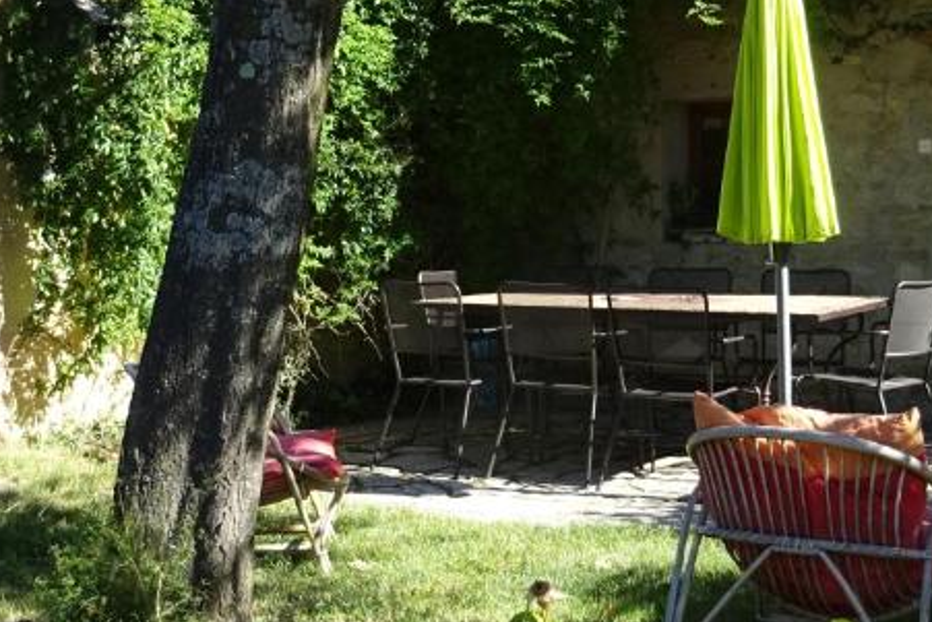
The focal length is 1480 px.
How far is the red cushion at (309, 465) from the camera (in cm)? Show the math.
Endpoints: (262, 467), (346, 467)
Physical span ≈ 31.2 cm
Span in pixels = 346 − 262 = 84 px
Depth = focal length × physical span ÷ span in pixels = 1480 × 31.2 ÷ 84 = 549.7 cm
